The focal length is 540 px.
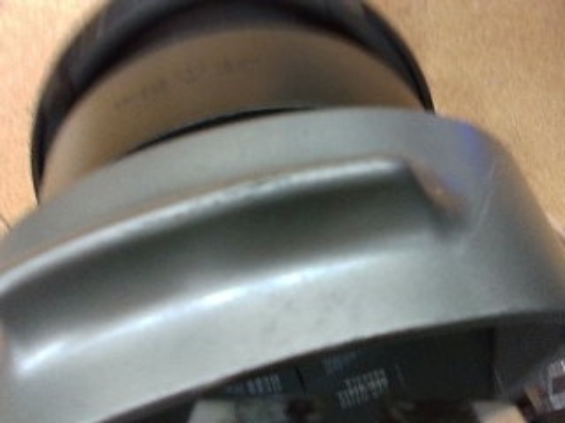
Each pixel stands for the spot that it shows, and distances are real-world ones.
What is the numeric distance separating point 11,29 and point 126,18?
299mm

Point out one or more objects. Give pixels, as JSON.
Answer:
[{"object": "machine", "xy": [230, 71]}, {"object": "grey handle", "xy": [265, 230]}]

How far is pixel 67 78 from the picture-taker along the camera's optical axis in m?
0.141

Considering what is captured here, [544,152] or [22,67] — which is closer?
[22,67]

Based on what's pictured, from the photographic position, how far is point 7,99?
16.02 inches

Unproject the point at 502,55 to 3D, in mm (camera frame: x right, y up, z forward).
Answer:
(173, 127, 446)

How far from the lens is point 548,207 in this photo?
1.733 feet

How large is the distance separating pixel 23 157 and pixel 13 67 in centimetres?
7.2

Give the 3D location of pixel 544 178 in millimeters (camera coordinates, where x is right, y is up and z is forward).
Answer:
(238, 30, 511)

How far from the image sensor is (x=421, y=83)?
0.161 metres

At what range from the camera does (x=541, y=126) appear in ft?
1.586

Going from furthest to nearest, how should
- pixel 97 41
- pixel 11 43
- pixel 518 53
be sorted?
pixel 518 53 > pixel 11 43 > pixel 97 41

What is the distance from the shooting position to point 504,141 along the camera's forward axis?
0.486 meters

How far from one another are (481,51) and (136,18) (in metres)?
0.366

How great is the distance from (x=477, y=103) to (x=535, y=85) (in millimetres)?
51

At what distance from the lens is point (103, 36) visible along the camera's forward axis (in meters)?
0.141

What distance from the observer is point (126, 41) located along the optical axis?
0.143 meters

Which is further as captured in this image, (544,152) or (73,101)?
(544,152)
